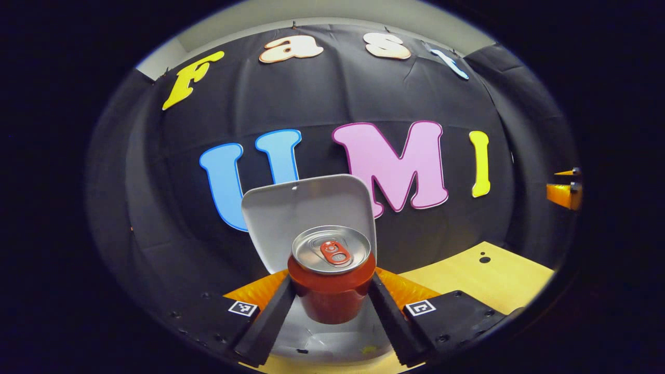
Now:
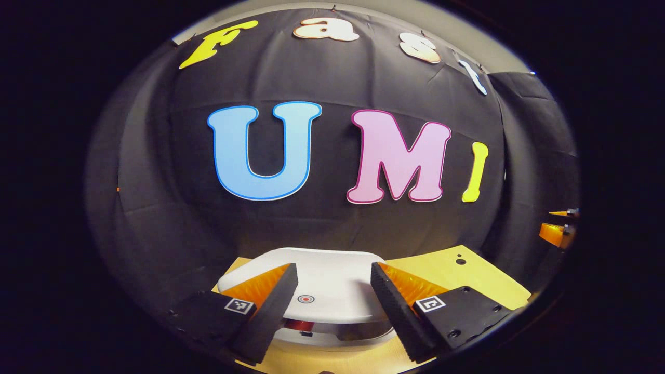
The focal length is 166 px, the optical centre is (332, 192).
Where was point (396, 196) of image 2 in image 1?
[397, 208]
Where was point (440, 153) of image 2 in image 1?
[436, 152]
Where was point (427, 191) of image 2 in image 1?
[431, 195]
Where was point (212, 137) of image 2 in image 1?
[207, 178]
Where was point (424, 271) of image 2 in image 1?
[444, 276]
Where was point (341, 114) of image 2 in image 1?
[321, 134]
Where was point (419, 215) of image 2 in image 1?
[428, 221]
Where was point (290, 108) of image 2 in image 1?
[271, 139]
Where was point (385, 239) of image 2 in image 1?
[398, 251]
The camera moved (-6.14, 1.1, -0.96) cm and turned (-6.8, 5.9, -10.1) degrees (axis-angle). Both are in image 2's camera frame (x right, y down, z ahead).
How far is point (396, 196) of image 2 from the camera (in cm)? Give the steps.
Same point in image 1: (397, 208)
Lens distortion: small
With the camera's turn undone = (397, 208) rotated by (6.8, -5.9, 10.1) degrees = (376, 197)
Parallax in x = 376 - 396 = -20 px
Pixels from centre = 376 - 332 = 44 px
Depth = (focal length × move right - pixels from centre × move ahead) / parallax = (166 × (-6.14) - 44 × (-0.96)) / (-20) = (-1019.24 - (-42.24)) / (-20) = -977 / (-20) = 48.9 cm
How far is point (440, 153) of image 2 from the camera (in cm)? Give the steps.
Same point in image 1: (436, 152)
Lens distortion: too large to triangulate
Estimated depth ≈ 45.6 cm
